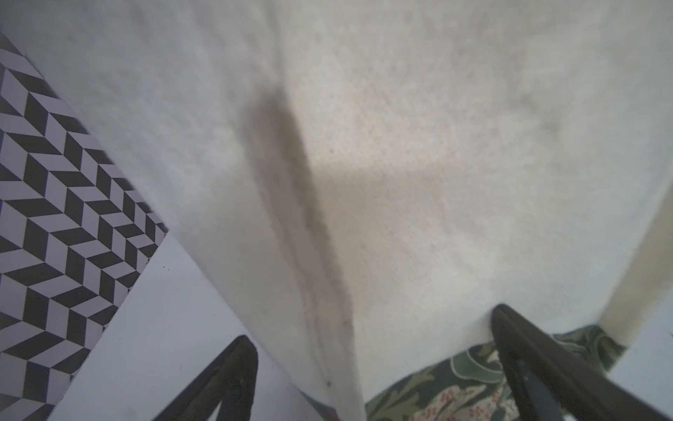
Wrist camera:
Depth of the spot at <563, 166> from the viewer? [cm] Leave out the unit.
6.5
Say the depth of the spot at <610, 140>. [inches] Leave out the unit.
2.5
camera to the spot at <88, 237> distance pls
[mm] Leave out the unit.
288
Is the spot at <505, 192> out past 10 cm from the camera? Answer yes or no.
No
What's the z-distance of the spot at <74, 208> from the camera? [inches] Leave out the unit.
11.0
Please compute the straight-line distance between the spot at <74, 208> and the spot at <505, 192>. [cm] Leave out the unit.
42.5
